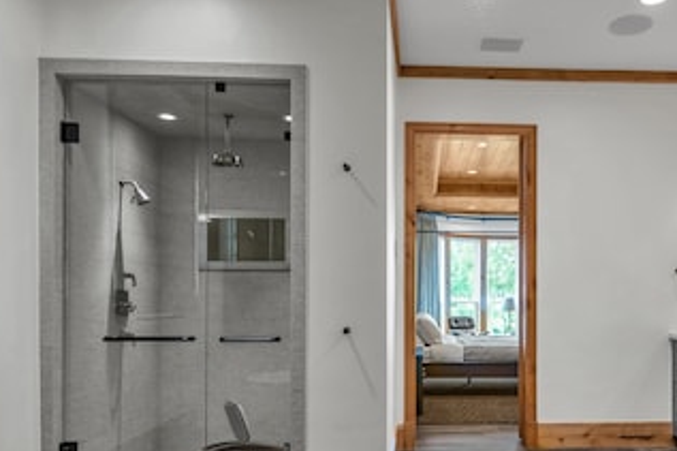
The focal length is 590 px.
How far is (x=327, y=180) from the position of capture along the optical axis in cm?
318

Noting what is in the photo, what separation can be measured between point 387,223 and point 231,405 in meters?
1.63

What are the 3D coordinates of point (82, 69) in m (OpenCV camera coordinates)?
(-1.26, -0.78, 3.41)

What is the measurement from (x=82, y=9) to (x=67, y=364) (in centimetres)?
184

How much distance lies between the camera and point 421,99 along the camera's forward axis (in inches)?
178

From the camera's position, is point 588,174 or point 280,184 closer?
point 280,184

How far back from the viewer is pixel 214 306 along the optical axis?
3456 millimetres

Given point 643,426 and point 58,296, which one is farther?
point 643,426

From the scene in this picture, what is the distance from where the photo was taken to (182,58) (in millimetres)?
3370

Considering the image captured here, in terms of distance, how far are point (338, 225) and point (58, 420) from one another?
1754mm

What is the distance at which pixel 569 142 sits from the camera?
14.2 ft

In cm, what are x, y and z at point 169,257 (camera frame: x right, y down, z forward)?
(-91, 20, 354)

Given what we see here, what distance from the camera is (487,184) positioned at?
346 inches

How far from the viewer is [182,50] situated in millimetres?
3369

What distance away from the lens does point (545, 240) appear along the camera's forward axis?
4.26 metres

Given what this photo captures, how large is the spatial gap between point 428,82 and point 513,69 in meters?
0.65

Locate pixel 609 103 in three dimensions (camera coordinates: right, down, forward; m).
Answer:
(2.10, -0.94, 4.31)

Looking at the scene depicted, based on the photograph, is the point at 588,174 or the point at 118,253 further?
the point at 588,174

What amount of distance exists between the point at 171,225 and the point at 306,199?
85 centimetres

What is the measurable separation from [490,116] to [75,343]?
3.10 m

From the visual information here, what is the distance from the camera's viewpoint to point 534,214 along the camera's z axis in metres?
4.29
